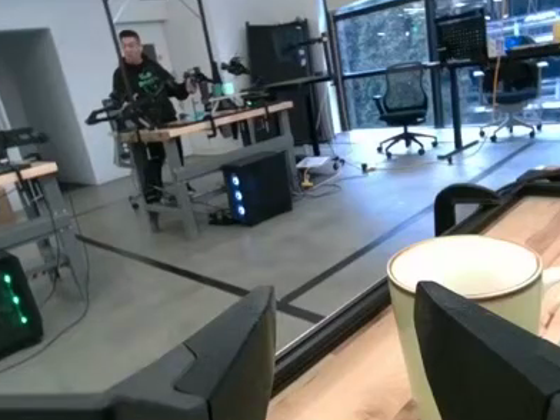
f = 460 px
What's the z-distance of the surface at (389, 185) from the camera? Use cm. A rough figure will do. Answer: about 384 cm
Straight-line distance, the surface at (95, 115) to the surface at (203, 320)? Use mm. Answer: about 2061 mm
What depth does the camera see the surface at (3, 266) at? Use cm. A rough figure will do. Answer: about 221 cm
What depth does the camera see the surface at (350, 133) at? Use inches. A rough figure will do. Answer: about 230 in
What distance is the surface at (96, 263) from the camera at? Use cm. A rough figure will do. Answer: about 328 cm
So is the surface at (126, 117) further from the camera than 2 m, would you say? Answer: yep
